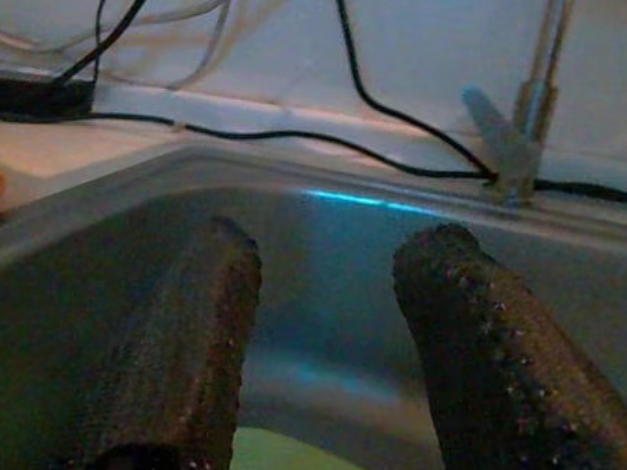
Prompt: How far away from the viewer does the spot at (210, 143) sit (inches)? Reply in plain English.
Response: The depth of the spot at (210, 143) is 19.2 in.

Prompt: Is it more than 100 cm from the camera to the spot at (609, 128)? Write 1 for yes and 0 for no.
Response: 0

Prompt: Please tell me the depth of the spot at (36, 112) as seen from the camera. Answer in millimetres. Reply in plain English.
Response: In camera coordinates, the spot at (36, 112) has a depth of 511 mm.

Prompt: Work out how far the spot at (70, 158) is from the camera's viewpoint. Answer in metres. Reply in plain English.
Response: The spot at (70, 158) appears at a camera distance of 0.413 m.

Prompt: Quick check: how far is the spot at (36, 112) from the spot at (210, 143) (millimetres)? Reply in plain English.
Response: Between the spot at (36, 112) and the spot at (210, 143), the distance is 176 mm.

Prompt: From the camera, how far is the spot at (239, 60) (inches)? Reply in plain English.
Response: Looking through the camera, the spot at (239, 60) is about 19.6 in away.

